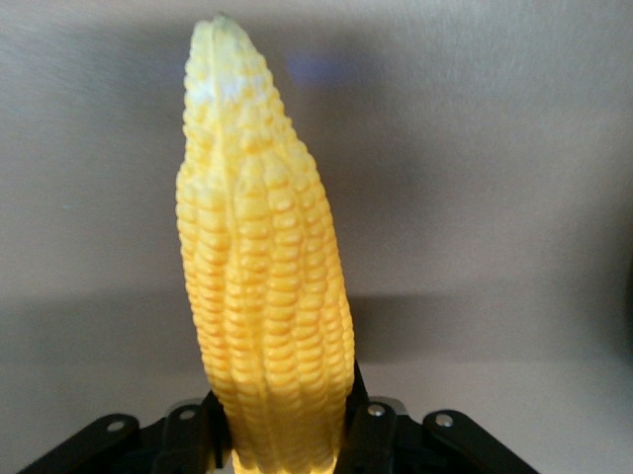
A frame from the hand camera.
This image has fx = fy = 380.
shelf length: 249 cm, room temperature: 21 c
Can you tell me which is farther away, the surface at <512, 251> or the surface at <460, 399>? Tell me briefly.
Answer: The surface at <460, 399>, by depth.
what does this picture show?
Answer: a yellow ear of corn is held upright between two black gripper fingers in front of a plain grayish surface.
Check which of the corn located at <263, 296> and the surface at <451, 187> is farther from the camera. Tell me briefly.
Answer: the surface at <451, 187>
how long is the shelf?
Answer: 249 cm
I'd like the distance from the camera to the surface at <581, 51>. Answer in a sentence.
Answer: The surface at <581, 51> sits about 110mm away.
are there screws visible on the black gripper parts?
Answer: yes, you can see a few screw heads on them.
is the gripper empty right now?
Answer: no, it's holding something
